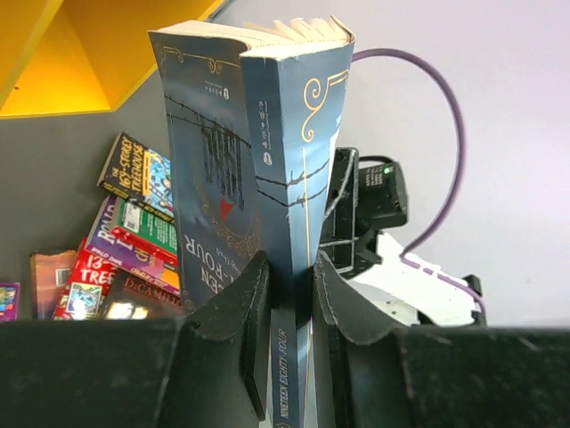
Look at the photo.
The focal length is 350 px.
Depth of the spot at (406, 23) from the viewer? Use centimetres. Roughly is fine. 70 cm.
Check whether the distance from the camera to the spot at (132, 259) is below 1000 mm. Yes.
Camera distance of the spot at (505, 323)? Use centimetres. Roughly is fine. 75 cm.
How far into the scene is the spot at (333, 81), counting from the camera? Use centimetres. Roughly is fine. 12 cm.
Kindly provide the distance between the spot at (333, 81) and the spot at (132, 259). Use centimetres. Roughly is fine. 46 cm.
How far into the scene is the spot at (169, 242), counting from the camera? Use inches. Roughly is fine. 22 in.
